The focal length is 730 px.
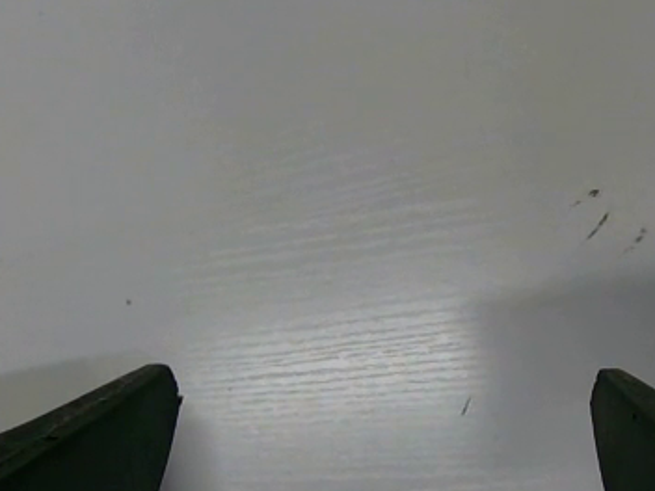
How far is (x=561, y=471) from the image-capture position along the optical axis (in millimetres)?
248

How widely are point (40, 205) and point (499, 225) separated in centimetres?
21.4

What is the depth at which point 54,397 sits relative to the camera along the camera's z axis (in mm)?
343

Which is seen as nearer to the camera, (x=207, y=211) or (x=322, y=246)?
(x=322, y=246)

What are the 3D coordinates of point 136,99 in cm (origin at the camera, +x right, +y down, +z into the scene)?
(-8.2, -6.3, 33.3)

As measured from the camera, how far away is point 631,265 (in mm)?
243

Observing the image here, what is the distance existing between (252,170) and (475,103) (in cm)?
9.6

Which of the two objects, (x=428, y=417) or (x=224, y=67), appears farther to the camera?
(x=224, y=67)

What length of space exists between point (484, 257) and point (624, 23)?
0.095 meters

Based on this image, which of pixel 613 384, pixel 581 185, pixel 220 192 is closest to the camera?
pixel 613 384

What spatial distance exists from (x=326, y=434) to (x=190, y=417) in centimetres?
6.3

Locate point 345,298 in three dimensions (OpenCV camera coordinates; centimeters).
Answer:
(0.7, 2.1, 28.6)

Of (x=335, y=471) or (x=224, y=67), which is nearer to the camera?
(x=335, y=471)

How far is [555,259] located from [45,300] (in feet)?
0.756

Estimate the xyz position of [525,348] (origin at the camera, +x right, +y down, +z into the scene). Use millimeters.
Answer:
(71, 37, 256)

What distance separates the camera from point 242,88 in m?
0.311

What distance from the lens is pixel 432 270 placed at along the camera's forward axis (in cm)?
27.2

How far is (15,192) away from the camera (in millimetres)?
359

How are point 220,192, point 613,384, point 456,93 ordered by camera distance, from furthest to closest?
point 220,192 → point 456,93 → point 613,384

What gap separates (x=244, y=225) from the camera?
0.307m

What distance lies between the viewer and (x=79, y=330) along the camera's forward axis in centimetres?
33.9

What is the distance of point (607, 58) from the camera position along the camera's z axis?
25.1 centimetres

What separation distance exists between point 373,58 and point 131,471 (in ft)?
0.660
